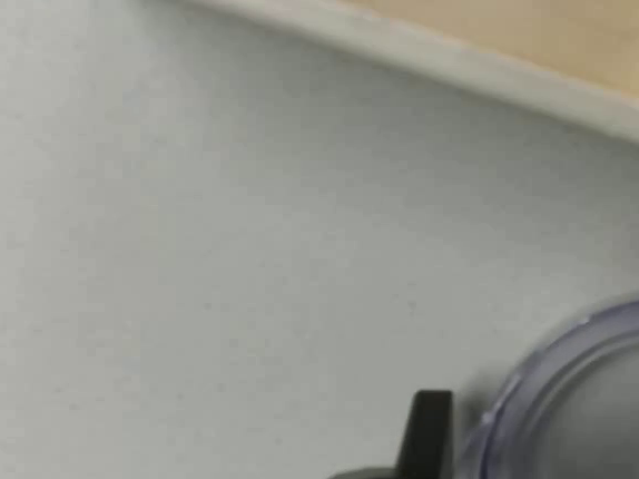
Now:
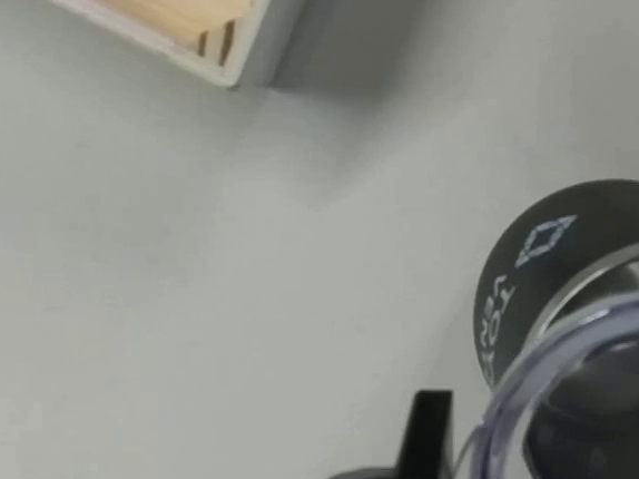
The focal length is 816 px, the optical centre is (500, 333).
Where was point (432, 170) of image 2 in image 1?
out of view
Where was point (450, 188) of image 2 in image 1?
out of view
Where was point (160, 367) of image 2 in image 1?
out of view
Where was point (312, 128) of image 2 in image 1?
out of view
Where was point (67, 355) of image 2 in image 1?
out of view
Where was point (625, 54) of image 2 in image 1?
out of view
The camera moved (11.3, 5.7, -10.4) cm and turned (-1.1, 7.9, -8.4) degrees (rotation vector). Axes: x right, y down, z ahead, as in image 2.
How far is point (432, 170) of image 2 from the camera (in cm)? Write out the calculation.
Match in image 1: out of view, so can't triangulate
Depth ≈ 28.3 cm
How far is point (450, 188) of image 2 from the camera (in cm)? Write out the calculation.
Match in image 1: out of view, so can't triangulate
Depth ≈ 28.5 cm
